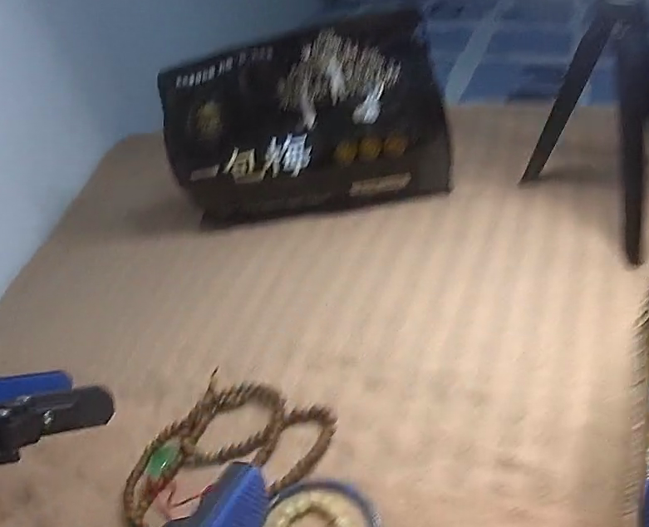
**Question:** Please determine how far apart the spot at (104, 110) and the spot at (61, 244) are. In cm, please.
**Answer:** 22.8

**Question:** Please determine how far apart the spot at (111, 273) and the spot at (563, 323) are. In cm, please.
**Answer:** 41.6

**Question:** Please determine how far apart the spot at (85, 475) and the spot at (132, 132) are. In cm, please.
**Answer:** 56.6

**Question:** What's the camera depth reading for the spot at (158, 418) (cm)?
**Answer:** 33.2

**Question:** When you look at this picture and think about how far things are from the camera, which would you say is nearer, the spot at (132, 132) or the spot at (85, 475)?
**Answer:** spot at (85, 475)

